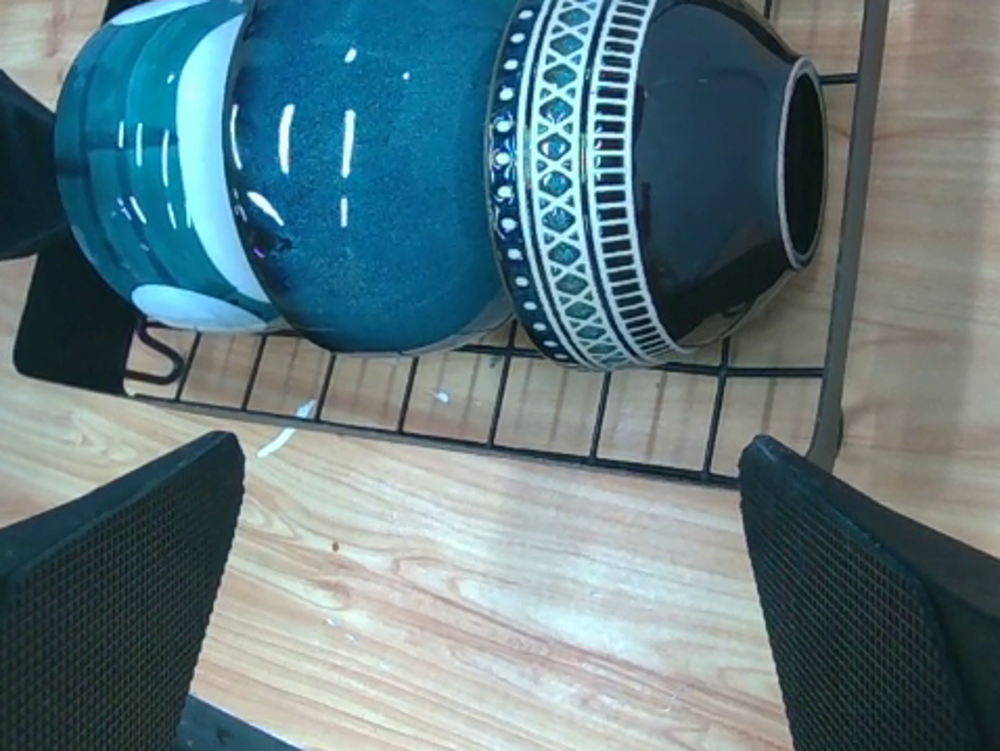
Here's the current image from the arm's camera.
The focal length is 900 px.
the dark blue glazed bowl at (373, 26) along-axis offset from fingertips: 11.1 cm
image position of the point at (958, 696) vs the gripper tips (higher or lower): lower
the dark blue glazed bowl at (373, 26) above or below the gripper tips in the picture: above
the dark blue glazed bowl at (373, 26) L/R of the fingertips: left
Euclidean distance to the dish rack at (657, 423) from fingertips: 15.4 cm
